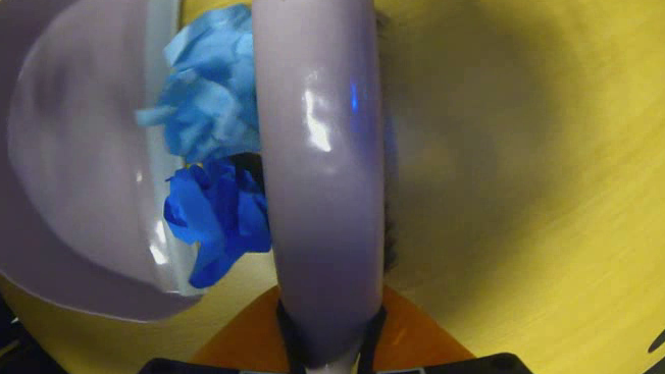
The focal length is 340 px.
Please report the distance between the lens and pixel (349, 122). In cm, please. 8.5
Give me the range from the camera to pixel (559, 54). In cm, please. 14.7
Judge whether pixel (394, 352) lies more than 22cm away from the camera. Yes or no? no
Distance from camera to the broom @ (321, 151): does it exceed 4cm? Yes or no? yes
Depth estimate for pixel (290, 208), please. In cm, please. 9.4
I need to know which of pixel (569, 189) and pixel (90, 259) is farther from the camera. pixel (90, 259)
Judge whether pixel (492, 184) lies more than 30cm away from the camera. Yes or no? no
